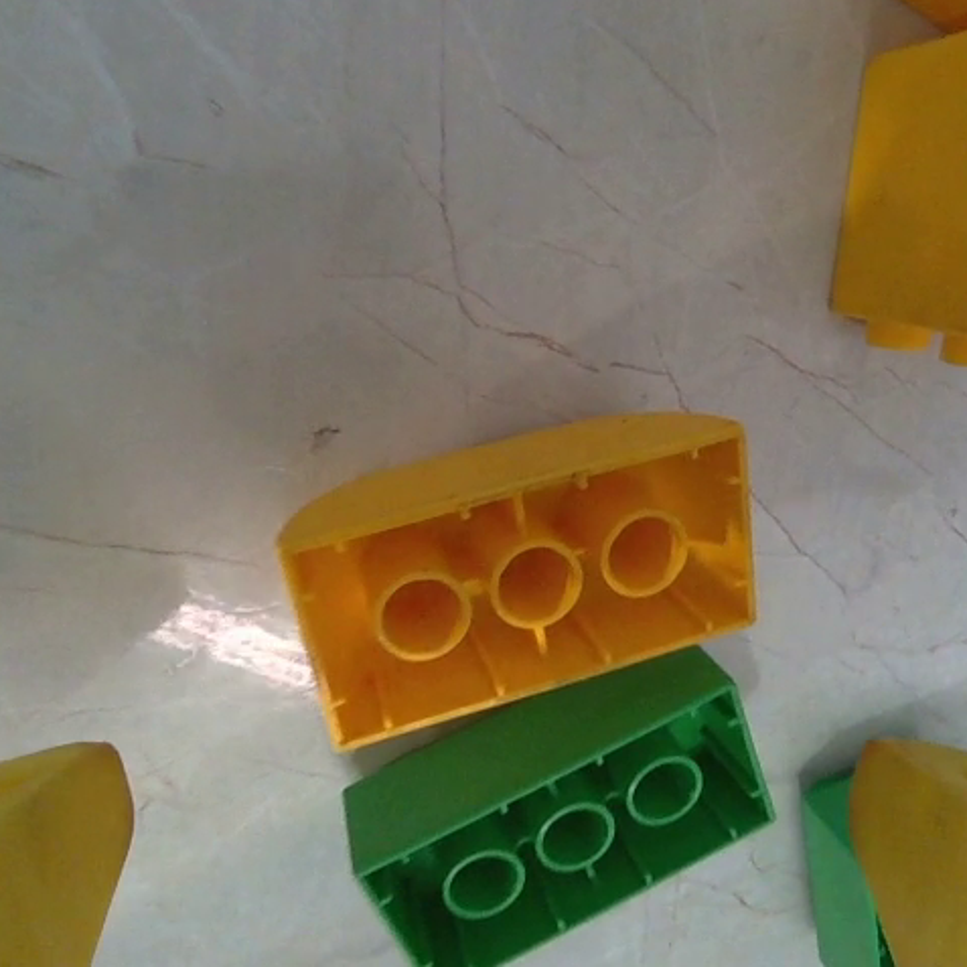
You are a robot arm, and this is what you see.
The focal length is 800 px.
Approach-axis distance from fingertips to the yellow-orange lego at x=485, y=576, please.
Something like 2.6 centimetres.
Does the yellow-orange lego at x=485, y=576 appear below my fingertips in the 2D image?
No.
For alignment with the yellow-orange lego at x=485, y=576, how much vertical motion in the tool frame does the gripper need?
Approximately 1.2 centimetres up.
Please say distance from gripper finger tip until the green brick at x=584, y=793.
3.8 centimetres in a straight line.
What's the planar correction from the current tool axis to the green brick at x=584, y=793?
The gripper should go 1.6 centimetres right and 2.6 centimetres down.
